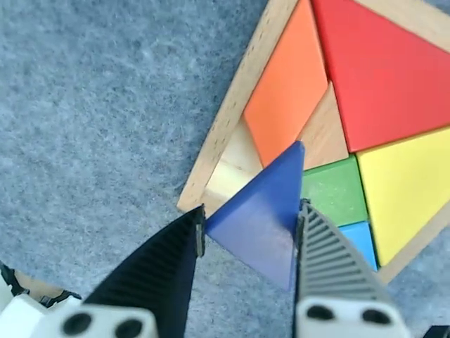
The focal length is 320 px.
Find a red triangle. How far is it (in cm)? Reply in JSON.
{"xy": [387, 70], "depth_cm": 12.3}
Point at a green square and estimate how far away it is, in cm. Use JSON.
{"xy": [330, 193], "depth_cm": 14.8}
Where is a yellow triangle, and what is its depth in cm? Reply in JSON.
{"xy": [401, 190], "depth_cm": 14.6}
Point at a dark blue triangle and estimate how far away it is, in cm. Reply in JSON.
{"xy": [264, 190], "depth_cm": 11.7}
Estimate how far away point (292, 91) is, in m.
0.128
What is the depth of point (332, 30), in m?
0.118
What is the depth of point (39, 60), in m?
0.139
